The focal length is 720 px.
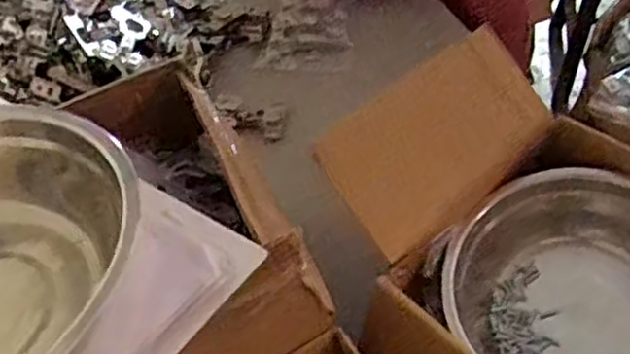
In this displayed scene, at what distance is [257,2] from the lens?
1.100 m

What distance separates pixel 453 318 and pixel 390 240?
153 mm

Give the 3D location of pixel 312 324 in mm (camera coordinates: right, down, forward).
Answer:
(-1, 118, 582)

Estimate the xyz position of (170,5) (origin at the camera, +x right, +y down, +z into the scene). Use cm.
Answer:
(-20.6, -24.7, 106.2)

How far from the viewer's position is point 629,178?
0.682 metres

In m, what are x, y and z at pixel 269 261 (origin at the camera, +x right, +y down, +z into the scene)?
(-0.032, 0.061, 0.531)

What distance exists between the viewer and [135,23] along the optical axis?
38.40 inches

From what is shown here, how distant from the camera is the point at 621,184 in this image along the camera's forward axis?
0.686m

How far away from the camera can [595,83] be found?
0.842 metres

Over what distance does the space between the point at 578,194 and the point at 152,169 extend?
0.412 m

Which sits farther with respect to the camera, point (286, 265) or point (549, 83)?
point (549, 83)

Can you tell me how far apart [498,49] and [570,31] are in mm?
1772

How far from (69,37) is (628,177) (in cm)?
67.3

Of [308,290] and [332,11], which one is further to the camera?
[332,11]

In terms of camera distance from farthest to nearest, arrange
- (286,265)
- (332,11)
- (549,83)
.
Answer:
(549,83) → (332,11) → (286,265)

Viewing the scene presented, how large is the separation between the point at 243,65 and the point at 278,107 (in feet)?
0.335

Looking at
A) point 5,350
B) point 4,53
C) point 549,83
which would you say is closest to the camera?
point 5,350

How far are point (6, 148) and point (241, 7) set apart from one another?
65.6 centimetres

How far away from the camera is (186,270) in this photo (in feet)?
1.589

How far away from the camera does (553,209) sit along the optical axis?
71.4 centimetres

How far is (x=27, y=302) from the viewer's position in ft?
1.569

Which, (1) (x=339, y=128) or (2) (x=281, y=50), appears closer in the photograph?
(1) (x=339, y=128)

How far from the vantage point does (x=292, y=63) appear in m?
1.000
